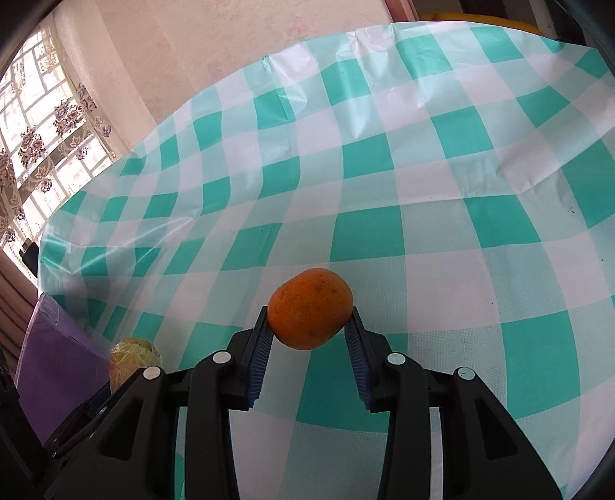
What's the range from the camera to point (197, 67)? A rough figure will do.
63 centimeters, roughly.

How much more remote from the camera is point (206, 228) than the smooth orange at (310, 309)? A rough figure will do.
20 centimeters behind.

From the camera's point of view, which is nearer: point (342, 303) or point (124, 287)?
Should be point (342, 303).

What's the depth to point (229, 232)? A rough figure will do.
27 centimeters, roughly.

